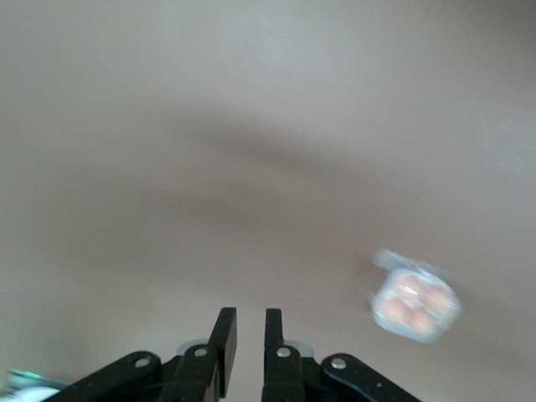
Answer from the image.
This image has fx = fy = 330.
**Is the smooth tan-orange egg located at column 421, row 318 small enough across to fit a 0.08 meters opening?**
Yes

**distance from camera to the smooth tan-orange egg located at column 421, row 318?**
It's about 0.525 meters away.

